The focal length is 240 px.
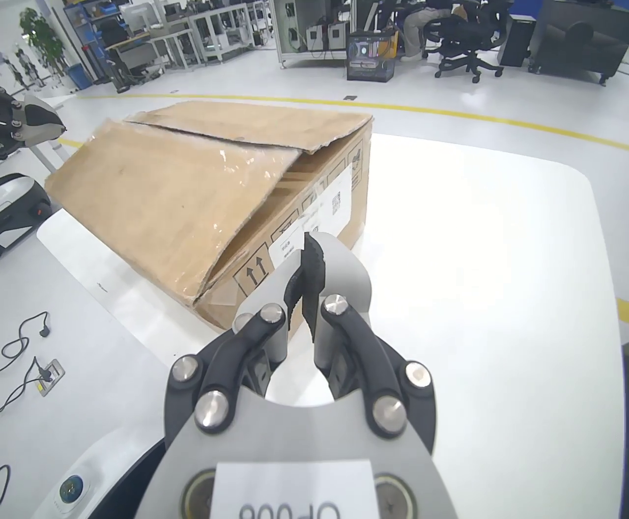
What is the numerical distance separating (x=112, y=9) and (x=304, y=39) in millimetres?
3963

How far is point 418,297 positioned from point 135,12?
6184 millimetres

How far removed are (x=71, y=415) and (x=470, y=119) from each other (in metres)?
2.902

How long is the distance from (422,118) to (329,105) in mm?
853

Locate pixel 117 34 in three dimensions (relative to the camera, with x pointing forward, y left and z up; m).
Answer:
(3.819, 3.284, 3.940)

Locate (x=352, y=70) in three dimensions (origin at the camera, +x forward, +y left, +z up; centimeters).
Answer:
(248.7, -55.4, 202.7)

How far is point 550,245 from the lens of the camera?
0.297 metres

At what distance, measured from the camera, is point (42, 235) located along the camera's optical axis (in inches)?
19.70

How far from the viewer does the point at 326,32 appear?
2.715m

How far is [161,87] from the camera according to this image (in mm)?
3494

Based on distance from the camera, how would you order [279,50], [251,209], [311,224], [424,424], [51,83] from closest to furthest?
1. [424,424]
2. [251,209]
3. [311,224]
4. [279,50]
5. [51,83]

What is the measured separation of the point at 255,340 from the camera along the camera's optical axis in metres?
0.078

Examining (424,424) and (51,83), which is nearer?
(424,424)

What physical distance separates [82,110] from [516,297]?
5432mm

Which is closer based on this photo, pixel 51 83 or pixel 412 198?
pixel 412 198

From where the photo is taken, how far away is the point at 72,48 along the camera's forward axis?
12.910 ft

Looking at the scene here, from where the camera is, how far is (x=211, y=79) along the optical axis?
3.332m

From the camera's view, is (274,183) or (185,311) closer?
(274,183)

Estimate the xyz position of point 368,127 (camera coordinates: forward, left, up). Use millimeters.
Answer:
(229, -66, 126)

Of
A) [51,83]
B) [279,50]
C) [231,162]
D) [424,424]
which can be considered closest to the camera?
[424,424]

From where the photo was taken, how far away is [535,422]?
193 millimetres

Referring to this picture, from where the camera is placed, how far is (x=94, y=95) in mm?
3944

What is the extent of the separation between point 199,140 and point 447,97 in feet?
8.646
